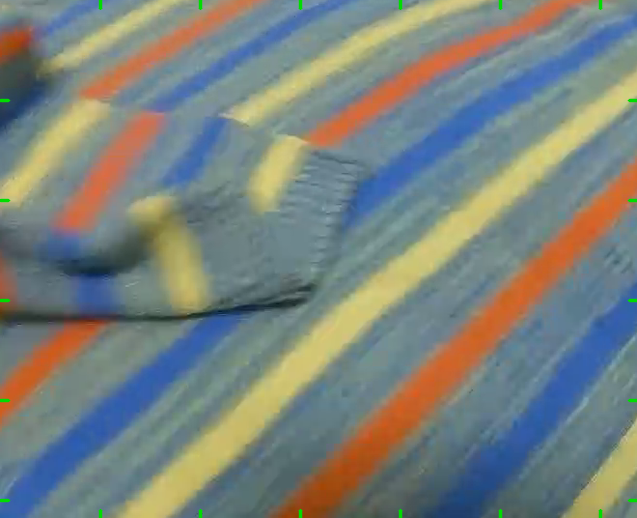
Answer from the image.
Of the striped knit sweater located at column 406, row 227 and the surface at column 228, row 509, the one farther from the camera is the striped knit sweater located at column 406, row 227.
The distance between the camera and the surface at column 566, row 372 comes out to 5.8 in.
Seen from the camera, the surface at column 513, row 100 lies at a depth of 7.9 in.
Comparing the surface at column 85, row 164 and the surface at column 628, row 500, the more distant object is the surface at column 85, row 164.
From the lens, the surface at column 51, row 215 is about 6.4 in away.
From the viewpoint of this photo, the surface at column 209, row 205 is 6.4 in away.
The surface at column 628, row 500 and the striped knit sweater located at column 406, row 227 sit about 3.8 in from each other.
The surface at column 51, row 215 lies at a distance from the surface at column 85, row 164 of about 0.8 in.
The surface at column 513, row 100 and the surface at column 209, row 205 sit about 4.4 in from each other.
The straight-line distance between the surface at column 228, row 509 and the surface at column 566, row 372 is 3.7 in.
